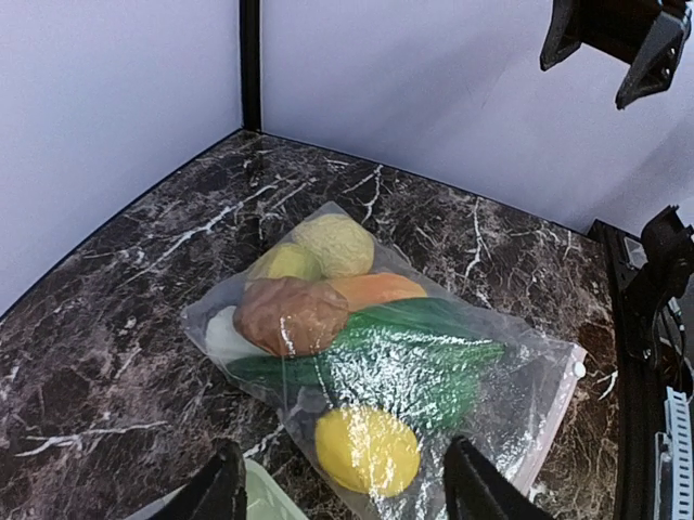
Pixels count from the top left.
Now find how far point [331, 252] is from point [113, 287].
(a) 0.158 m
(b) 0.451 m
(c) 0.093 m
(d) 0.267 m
(d) 0.267 m
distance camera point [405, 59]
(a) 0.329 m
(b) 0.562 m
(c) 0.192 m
(b) 0.562 m
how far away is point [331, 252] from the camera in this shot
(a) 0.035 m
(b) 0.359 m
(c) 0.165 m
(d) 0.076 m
(b) 0.359 m
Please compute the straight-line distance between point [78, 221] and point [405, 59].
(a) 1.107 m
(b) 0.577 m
(b) 0.577 m
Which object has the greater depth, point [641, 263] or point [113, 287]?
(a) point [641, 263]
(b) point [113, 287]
(a) point [641, 263]
